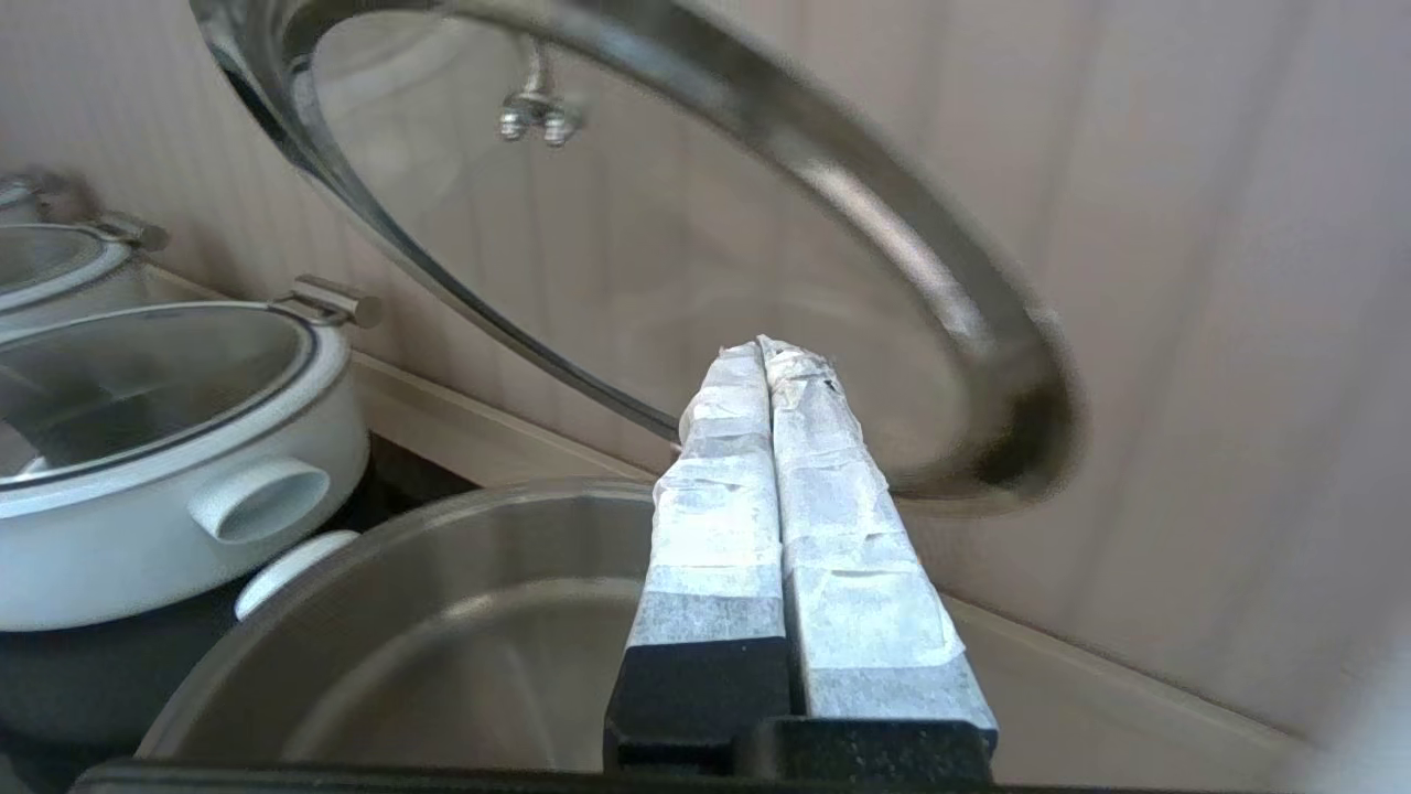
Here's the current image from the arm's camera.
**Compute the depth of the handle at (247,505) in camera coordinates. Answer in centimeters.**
Roughly 49.5 centimeters.

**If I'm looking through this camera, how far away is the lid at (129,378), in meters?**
Approximately 0.646 meters.

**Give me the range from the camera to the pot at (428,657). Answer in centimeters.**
I'd estimate 40.5 centimeters.

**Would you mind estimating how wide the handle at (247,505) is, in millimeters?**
About 52 millimeters across.

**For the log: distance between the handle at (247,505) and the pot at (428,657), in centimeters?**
Straight line: 20.4 centimeters.

